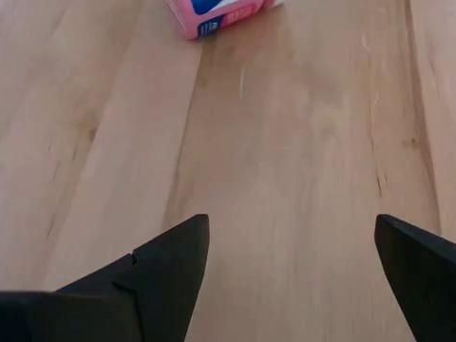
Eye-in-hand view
Is the toppled pink-labelled bottle at a distance of less than 8cm from the tips of the gripper fingers? Yes or no? no
